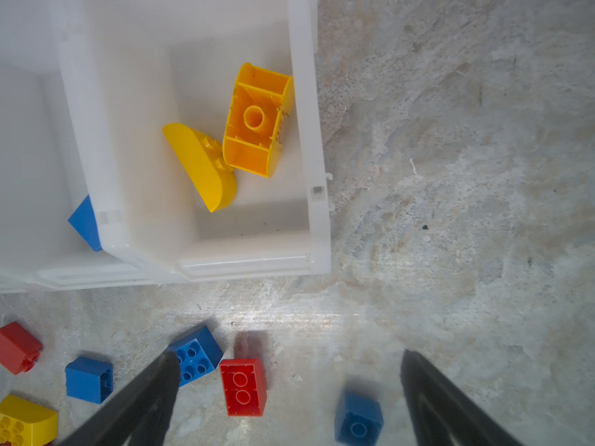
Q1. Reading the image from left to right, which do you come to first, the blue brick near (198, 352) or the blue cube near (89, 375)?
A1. The blue cube.

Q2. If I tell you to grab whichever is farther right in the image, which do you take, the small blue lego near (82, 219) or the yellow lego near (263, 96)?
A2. The yellow lego.

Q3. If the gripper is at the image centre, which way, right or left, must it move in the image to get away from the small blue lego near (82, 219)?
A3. Right.

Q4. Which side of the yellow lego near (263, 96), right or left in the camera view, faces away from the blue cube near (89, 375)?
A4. Right.

